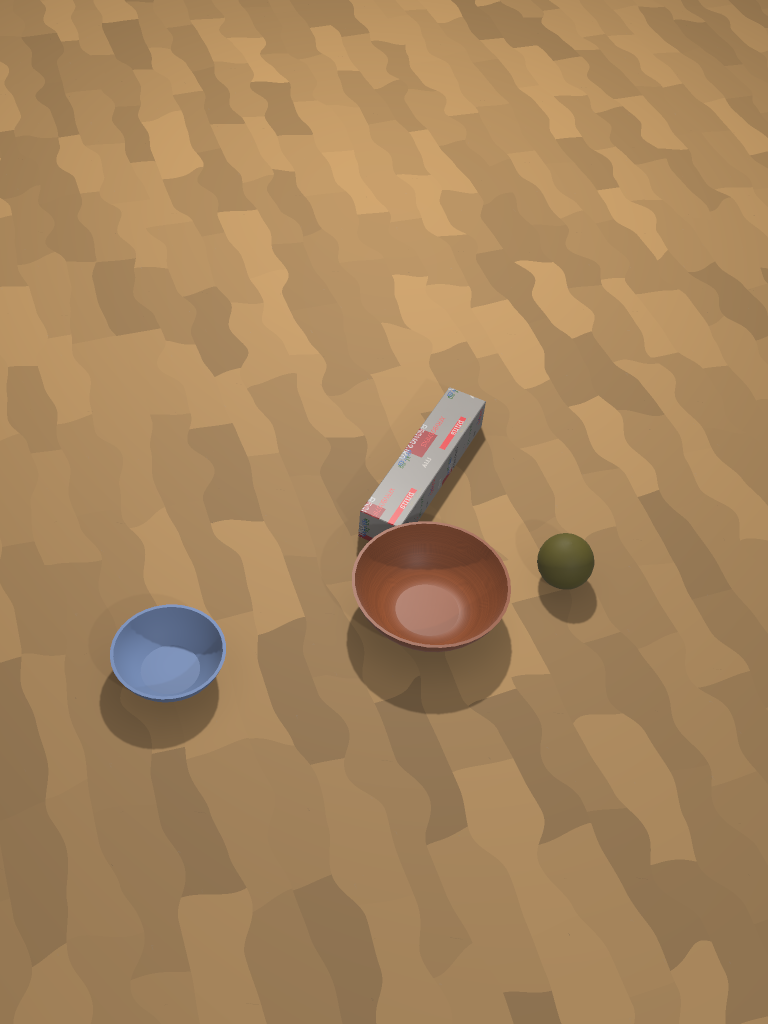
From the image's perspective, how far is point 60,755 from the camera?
1083 millimetres

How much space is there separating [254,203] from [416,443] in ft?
1.708

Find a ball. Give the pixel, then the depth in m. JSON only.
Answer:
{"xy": [565, 561], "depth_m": 1.204}

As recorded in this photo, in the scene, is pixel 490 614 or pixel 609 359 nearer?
pixel 490 614

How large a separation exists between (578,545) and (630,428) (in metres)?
0.251

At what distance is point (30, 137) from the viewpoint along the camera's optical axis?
171.3 cm

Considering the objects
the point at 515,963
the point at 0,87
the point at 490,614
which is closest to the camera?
the point at 515,963

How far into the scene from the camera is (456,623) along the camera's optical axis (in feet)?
3.943

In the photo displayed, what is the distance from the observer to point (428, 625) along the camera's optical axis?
1.198 metres

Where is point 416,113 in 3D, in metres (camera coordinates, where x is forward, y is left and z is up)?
(1.821, -0.048, 0.590)

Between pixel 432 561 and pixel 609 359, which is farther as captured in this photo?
pixel 609 359

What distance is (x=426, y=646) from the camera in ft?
3.697

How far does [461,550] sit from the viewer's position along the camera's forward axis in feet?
4.035

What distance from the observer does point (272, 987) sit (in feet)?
3.156

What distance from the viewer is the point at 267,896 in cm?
101.0

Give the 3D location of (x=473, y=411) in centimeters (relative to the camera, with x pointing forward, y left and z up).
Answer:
(134.9, -9.8, 11.0)

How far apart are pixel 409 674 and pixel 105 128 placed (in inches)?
39.23

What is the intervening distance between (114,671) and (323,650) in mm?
198
